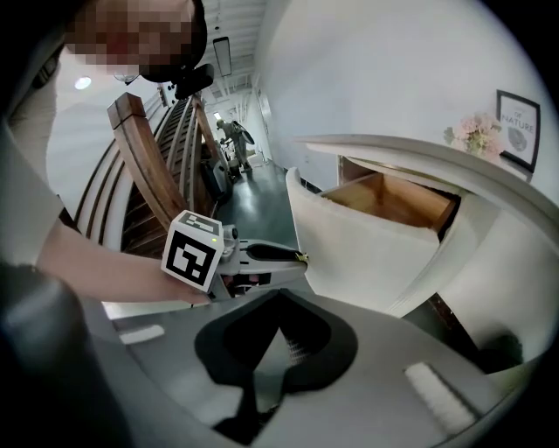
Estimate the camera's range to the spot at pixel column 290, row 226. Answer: Around 129.9 centimeters.
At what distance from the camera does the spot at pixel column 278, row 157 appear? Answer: Around 284.6 centimeters.
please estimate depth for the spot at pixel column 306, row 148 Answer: Around 143.5 centimeters.
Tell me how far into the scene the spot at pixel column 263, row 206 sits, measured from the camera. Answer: Around 175.0 centimeters.
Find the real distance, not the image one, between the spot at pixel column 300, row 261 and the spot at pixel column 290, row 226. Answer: Around 110.5 centimeters.
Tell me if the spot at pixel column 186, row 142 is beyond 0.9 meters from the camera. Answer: Yep.
